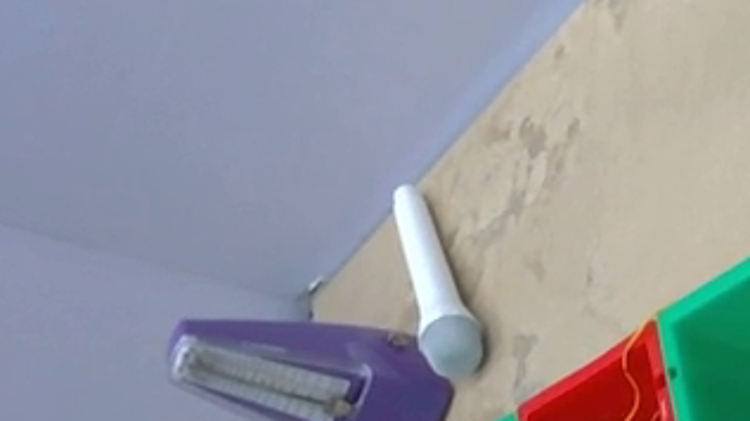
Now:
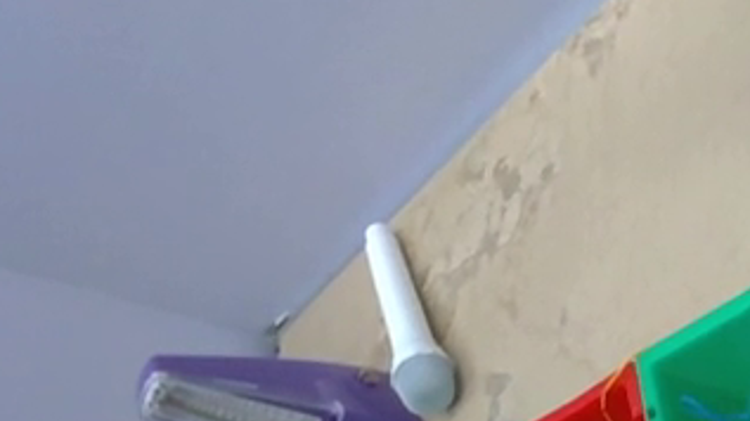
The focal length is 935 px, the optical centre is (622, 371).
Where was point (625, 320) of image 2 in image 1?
[651, 279]
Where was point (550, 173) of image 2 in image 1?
[575, 130]
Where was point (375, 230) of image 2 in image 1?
[403, 192]
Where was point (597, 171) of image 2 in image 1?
[623, 127]
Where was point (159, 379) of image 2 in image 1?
[188, 343]
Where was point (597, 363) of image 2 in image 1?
[623, 321]
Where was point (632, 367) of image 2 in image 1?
[653, 327]
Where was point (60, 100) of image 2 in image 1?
[88, 65]
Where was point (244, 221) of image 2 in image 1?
[274, 185]
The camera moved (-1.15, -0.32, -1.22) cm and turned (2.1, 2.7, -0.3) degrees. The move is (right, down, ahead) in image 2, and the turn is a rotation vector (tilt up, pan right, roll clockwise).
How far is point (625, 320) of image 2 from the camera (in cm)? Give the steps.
Match in image 1: (651, 279)
Lens distortion: small
Corrected for the turn = (651, 279) rotated by (-2.1, -2.7, 0.3) degrees = (607, 314)
Shift in x = 607 − 625 = -18 px
Pixels from centre = 607 − 622 = -15 px
Depth = (focal length × move right − pixels from centre × move ahead) / shift = (935 × (-1.15) − (-15) × (-1.22)) / (-18) = (-1075.25 − 18.3) / (-18) = -1093.55 / (-18) = 60.8 cm
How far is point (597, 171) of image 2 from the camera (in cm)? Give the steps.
Match in image 1: (623, 127)
Lens distortion: small
Corrected for the turn = (623, 127) rotated by (-2.1, -2.7, 0.3) degrees = (580, 163)
Shift in x = 580 − 597 = -17 px
Pixels from centre = 580 − 622 = -42 px
Depth = (focal length × move right − pixels from centre × move ahead) / shift = (935 × (-1.15) − (-42) × (-1.22)) / (-17) = (-1075.25 − 51.24) / (-17) = -1126.49 / (-17) = 66.3 cm
